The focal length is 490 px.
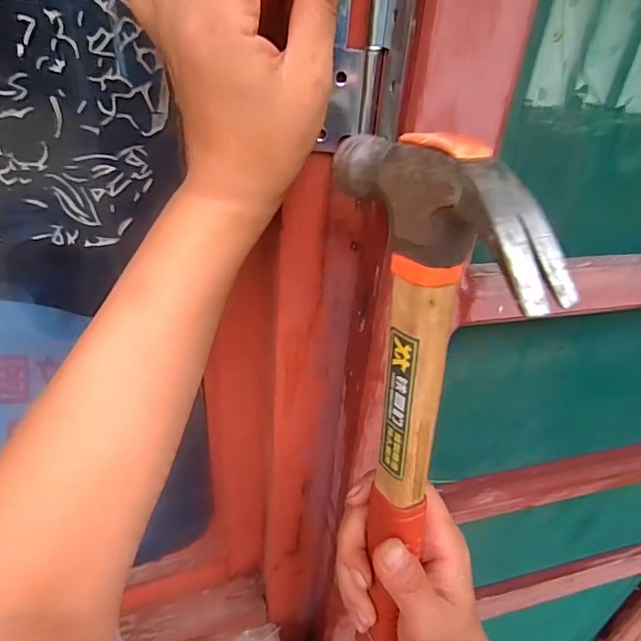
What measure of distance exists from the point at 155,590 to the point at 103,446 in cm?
35.0

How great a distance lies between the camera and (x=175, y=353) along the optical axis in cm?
23.7

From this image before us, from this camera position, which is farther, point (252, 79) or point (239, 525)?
point (239, 525)

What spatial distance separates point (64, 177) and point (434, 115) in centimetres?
20.5

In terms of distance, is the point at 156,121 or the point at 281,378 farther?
the point at 281,378

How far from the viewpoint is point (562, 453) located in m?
0.45

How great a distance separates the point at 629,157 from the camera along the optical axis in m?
0.76

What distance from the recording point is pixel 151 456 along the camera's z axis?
0.24 metres

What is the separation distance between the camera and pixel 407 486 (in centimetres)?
22.5

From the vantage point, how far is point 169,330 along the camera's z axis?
0.24 metres

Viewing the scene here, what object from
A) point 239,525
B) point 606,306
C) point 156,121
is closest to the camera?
point 156,121

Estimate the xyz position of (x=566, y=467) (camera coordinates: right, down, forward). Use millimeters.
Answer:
(235, 143, 456)

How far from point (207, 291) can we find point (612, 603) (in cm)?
89.6

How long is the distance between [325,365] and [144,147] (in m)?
0.18

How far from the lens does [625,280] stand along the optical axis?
0.33 metres

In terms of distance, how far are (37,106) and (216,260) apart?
0.418 feet

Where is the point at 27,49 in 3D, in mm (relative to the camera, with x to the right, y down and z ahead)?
(-143, -130, 256)

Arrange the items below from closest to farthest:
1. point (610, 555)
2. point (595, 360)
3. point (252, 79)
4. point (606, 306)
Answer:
1. point (252, 79)
2. point (606, 306)
3. point (595, 360)
4. point (610, 555)

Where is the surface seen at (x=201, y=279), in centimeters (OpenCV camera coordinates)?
(-5.8, -1.8, 24.3)

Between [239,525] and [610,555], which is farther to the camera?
[610,555]

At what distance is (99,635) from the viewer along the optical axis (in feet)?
0.70

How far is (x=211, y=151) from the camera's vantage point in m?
0.23

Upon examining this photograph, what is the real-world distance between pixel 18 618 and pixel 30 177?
222mm
